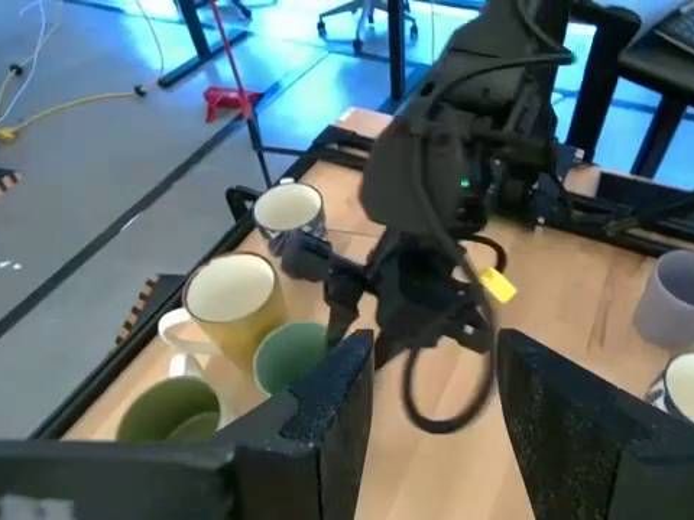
| measured depth of pixel <664, 244> | 0.64 m. |
| measured depth of pixel <70, 152> | 2.47 m. |
| measured depth of pixel <18, 348> | 1.72 m. |
| measured depth of pixel <291, 98> | 2.65 m. |
